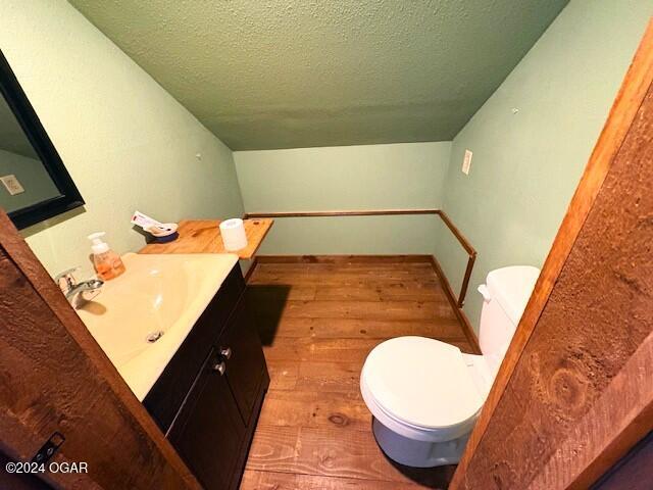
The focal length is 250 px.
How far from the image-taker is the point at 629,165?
0.26m

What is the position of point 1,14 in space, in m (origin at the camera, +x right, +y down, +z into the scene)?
(-0.93, -0.66, 0.72)

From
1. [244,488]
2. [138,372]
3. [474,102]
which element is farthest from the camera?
[474,102]

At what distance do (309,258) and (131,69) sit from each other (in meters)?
1.83

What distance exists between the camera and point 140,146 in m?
1.20

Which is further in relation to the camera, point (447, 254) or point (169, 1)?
point (447, 254)

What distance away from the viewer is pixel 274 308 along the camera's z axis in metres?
2.01

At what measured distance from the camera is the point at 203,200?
66.9 inches

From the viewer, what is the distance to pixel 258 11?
0.91 meters

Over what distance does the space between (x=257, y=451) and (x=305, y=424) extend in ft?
0.79

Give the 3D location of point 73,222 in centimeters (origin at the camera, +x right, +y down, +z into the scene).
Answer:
(-91, -8, 91)

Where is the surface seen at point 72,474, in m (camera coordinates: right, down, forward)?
(-0.35, 0.31, 0.35)

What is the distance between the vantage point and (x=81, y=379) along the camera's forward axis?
355mm

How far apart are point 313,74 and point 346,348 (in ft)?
5.11

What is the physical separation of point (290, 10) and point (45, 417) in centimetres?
122

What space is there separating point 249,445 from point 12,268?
1268 millimetres

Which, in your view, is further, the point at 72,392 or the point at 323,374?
the point at 323,374

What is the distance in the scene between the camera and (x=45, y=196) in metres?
0.82

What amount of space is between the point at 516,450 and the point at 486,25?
1.30 metres

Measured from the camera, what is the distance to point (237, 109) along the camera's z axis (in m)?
1.49

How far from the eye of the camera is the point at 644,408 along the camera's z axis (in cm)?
25

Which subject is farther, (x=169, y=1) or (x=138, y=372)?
(x=169, y=1)

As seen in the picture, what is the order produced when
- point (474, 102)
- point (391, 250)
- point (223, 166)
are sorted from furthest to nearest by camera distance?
1. point (391, 250)
2. point (223, 166)
3. point (474, 102)
